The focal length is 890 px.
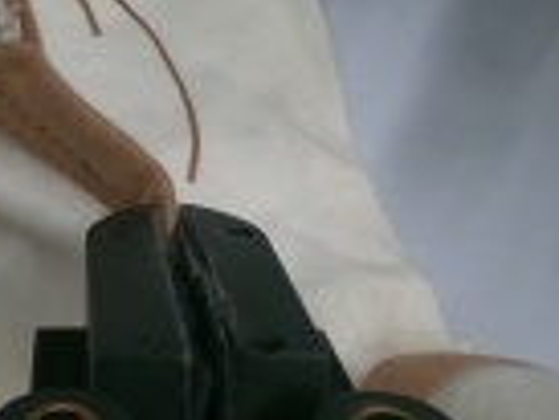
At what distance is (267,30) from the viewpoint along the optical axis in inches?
7.60

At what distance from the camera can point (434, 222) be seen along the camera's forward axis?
0.600 ft

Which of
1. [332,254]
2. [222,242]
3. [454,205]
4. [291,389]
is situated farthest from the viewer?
[454,205]

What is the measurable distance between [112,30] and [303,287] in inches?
2.63

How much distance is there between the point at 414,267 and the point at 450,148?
34 millimetres

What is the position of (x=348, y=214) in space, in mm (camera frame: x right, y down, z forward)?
(12, 1, 176)

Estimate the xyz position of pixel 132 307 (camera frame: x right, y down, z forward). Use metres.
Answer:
(-0.014, 0.009, 0.084)

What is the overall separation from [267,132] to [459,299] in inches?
1.89

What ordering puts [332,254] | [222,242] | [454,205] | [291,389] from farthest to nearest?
[454,205] → [332,254] → [222,242] → [291,389]

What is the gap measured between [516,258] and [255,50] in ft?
0.217

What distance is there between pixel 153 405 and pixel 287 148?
0.352ft

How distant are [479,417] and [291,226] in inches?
2.62

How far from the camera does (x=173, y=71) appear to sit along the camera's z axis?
17.9 cm

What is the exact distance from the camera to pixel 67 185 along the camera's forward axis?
11.0cm

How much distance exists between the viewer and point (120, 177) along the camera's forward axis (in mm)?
111

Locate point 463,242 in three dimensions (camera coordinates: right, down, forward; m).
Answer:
(0.034, 0.006, 0.183)

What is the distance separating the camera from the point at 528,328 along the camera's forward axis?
0.582ft

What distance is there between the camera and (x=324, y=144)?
0.183 meters

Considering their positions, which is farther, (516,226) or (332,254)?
(516,226)

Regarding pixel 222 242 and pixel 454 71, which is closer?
pixel 222 242

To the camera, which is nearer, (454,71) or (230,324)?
(230,324)

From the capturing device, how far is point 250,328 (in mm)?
81

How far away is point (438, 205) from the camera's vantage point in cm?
18.5
